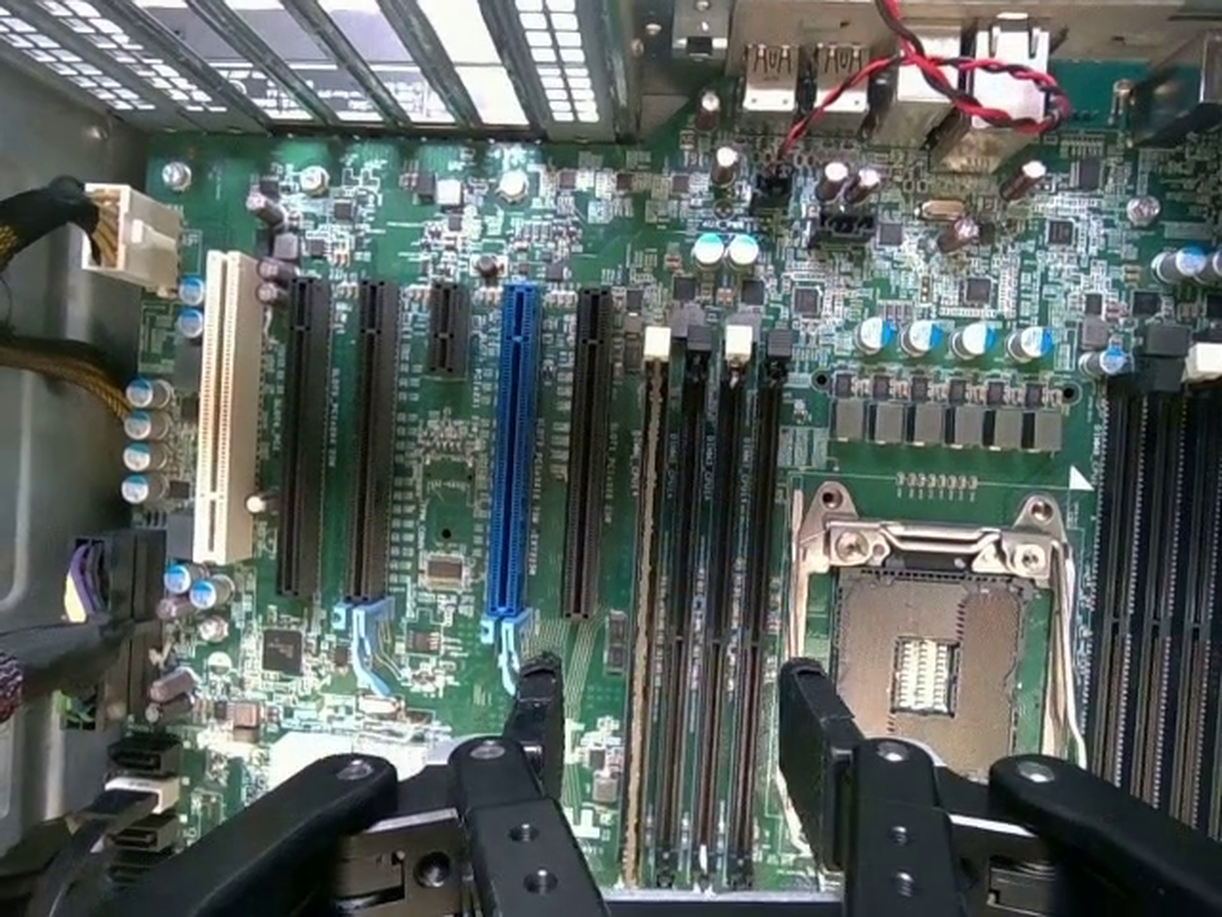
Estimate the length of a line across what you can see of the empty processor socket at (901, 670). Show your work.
Real size ~ 4.7 cm
Endpoints: (837, 665), (1014, 681)
Apparent size = sqrt((1014 - 837)**2 + (681 - 665)**2) = 178 px
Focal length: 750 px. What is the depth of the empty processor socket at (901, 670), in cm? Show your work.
Depth = focal length * real size / apparent size = 750 * 4.7 / 178 = 19.8 cm
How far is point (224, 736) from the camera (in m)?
0.22
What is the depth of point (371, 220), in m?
0.21
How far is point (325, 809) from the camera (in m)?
0.09
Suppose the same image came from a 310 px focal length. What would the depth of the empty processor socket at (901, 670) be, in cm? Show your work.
Depth = focal length * real size / apparent size = 310 * 4.7 / 178 = 8.2 cm
